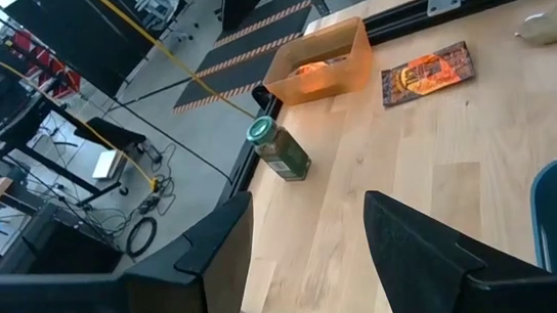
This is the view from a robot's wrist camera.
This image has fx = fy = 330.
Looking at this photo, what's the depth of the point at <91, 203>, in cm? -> Its depth is about 307.3 cm.
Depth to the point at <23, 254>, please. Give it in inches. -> The depth is 75.8 in.
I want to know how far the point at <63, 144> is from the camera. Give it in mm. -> Somewhere near 3348 mm.
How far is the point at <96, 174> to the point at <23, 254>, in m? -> Best guess: 1.187 m.
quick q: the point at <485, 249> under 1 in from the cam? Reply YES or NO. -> NO
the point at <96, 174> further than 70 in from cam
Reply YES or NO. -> YES
